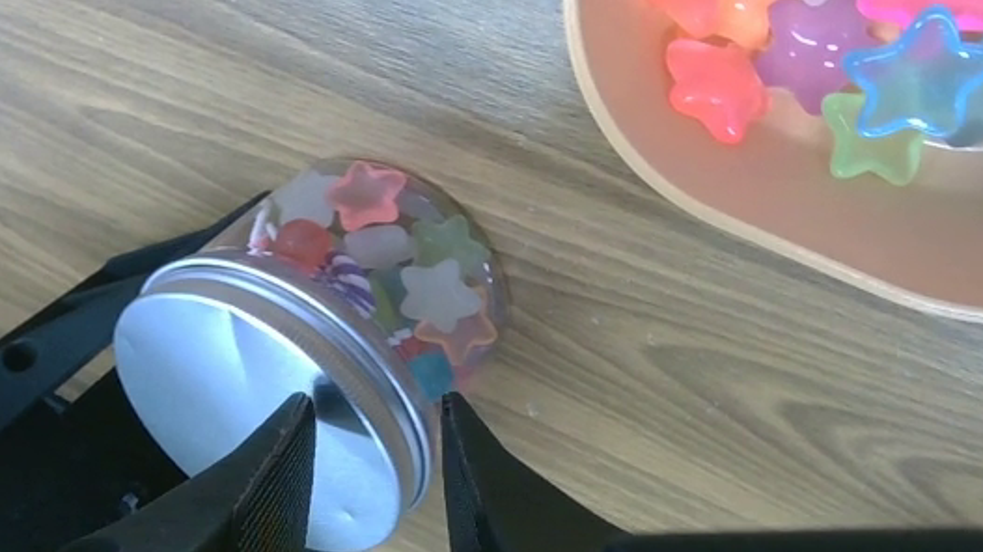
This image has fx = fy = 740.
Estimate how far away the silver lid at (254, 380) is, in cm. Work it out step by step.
Actual size ≈ 7.7 cm
Opposite edges: (132, 302), (424, 490)
Apparent size = √((424 − 132)² + (490 − 302)²) = 347 px
Depth = focal length × actual size / apparent size = 740 × 7.7 / 347 = 16.4 cm
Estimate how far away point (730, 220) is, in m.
0.12
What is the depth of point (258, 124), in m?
0.21
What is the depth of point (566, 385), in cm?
21.1
